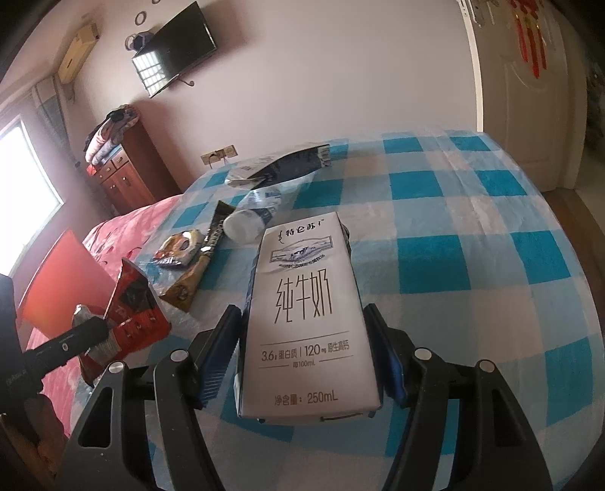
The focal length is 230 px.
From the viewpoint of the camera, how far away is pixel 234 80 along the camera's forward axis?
44.23 inches

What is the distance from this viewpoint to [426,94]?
925mm

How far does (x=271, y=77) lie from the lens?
1078 millimetres

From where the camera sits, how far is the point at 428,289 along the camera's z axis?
14.9 cm

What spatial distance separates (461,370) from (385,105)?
136.4 cm

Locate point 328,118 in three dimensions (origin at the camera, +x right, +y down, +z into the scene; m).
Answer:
(0.142, -0.781, 1.213)

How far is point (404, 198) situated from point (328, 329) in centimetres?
18.3

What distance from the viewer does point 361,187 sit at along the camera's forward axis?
0.257 meters

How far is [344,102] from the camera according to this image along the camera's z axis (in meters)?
1.116

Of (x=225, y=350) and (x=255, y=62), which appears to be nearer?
(x=225, y=350)

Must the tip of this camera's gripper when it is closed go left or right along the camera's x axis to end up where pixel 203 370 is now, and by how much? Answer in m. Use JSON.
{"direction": "left", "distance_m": 0.037}

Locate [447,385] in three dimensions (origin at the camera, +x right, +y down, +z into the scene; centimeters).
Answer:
(4.6, 4.3, 5.5)

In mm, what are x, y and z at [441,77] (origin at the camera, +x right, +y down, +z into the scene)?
(722, -914, 817)

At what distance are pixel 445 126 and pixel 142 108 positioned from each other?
2.253 m

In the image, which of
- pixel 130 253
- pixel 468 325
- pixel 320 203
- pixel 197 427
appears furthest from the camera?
pixel 130 253

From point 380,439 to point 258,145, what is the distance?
165.6 cm

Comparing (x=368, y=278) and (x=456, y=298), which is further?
(x=368, y=278)

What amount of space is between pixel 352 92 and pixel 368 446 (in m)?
1.392

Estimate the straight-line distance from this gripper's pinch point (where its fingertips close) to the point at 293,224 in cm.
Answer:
5.9

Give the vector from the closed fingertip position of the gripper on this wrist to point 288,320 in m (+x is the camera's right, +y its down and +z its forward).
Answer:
(-0.008, -0.006, -0.031)

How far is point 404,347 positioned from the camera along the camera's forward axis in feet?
0.259

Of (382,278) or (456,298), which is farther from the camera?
(382,278)

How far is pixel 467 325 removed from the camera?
121 millimetres

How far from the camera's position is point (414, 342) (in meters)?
0.129

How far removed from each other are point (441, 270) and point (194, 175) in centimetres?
209.2

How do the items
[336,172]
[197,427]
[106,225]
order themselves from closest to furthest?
[197,427] < [336,172] < [106,225]

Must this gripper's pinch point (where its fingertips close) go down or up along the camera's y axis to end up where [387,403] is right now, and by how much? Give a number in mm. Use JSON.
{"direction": "down", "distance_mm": 53}
